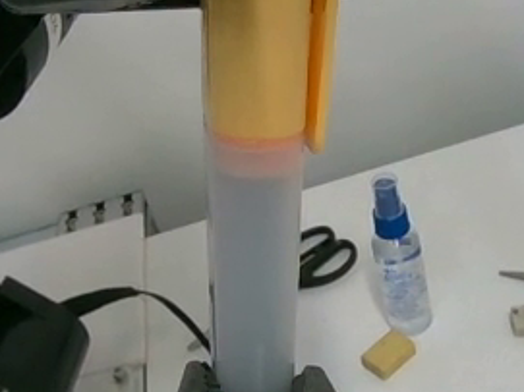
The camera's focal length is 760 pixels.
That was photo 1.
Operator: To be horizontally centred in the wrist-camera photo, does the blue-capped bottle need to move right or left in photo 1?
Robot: left
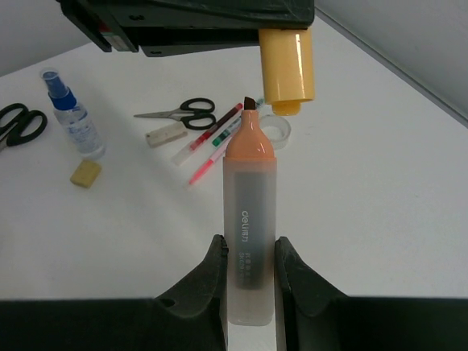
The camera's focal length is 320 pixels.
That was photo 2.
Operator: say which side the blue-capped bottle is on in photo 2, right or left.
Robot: left
